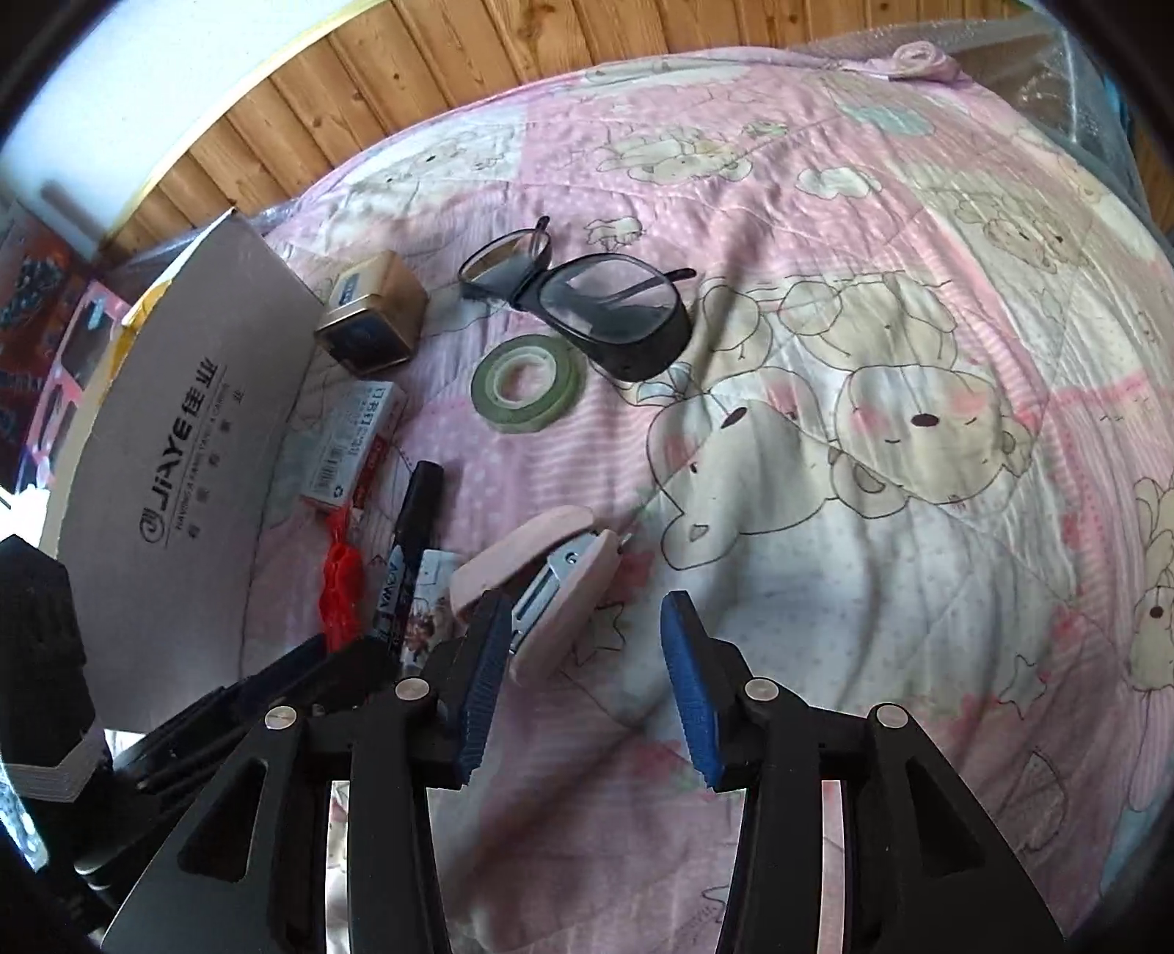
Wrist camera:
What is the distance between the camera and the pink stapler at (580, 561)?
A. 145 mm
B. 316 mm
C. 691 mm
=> A.
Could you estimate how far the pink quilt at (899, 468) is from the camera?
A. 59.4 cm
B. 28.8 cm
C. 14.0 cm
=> C.
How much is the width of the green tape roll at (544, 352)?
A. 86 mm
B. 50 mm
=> B.
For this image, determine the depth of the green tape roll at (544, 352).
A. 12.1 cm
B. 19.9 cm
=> B.
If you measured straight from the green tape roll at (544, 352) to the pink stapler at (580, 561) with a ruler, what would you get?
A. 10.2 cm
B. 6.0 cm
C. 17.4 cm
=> A.
